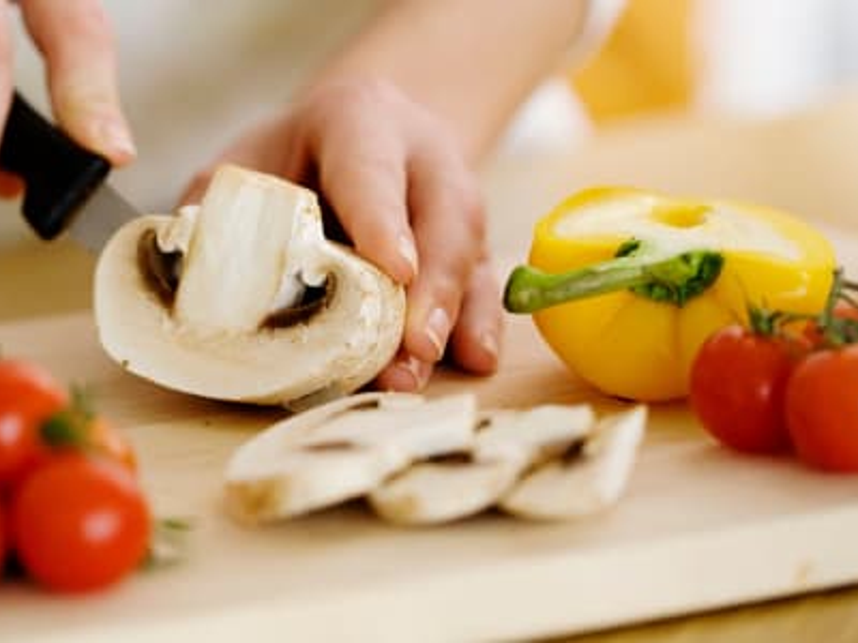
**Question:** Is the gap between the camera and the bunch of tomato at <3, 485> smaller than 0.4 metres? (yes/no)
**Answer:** no

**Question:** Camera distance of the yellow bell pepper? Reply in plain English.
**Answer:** Looks like 0.763 metres.

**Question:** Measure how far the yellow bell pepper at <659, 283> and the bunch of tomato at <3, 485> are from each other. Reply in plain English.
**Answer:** roughly 0.215 metres

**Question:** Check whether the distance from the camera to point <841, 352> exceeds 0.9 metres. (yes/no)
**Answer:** no

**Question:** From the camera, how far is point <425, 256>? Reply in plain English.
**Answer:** I'd estimate 0.803 metres.

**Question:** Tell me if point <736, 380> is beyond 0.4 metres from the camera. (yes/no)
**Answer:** yes

